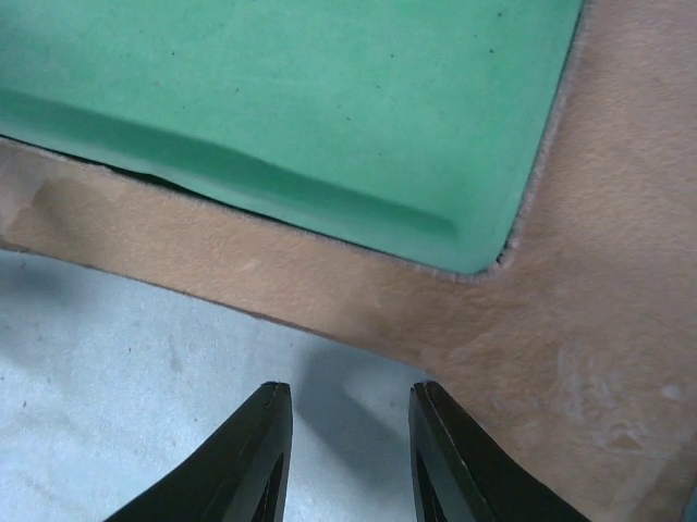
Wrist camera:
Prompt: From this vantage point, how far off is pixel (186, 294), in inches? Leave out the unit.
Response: 4.2

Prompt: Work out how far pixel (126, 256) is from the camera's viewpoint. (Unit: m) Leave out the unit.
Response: 0.110

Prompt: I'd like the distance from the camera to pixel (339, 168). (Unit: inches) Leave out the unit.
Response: 3.8

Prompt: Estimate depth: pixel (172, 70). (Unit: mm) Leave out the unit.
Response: 104

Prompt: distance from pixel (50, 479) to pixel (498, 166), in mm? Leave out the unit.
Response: 145

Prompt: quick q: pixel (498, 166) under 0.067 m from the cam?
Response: Nope.

